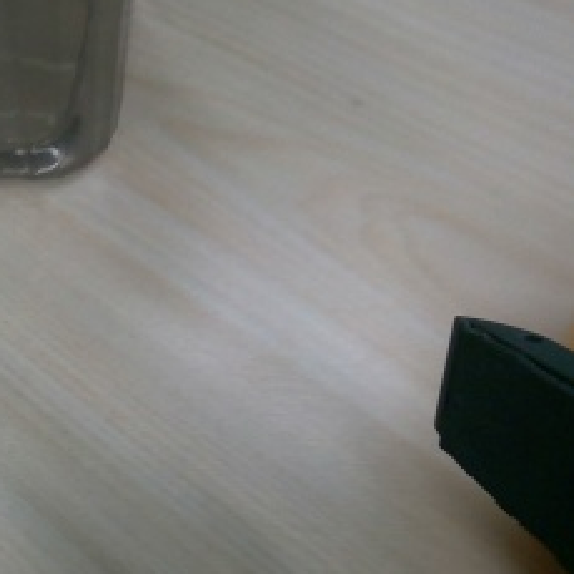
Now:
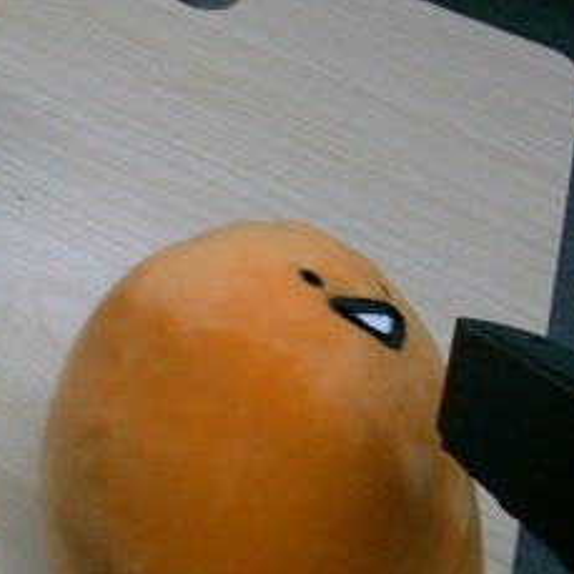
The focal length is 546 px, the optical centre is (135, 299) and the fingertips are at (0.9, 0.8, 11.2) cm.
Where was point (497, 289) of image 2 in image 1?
out of view
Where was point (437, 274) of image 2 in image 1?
out of view
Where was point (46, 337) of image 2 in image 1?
[423, 271]
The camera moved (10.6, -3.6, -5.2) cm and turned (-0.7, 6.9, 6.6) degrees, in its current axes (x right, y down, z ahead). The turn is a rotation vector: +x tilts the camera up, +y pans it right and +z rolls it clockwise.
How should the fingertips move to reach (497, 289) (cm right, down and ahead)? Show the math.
Match in image 1: out of view, so can't triangulate
Depth by eye ≈ 26.3 cm
Right of the camera ≈ 17.6 cm
Down from the camera ≈ -0.5 cm
From the fingertips = (right, down, depth) − fingertips = (17.6, -0.5, 26.3) − (0.9, 0.8, 11.2) = (16.7, -1.3, 15.1) cm
Between the fingers? no
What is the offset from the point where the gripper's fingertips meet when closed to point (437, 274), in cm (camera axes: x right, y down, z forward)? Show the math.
Match in image 1: out of view, so can't triangulate
Depth by eye ≈ 26.5 cm
Right of the camera = (x − centre x) × depth / focal length = (437 − 135) × 26.5 / 546 = 14.7 cm
Down from the camera = (y − centre y) × depth / focal length = (274 − 299) × 26.5 / 546 = -1.2 cm
From the fingertips = (right, down, depth) − fingertips = (14.7, -1.2, 26.5) − (0.9, 0.8, 11.2) = (13.8, -2.0, 15.3) cm
Between the fingers? no
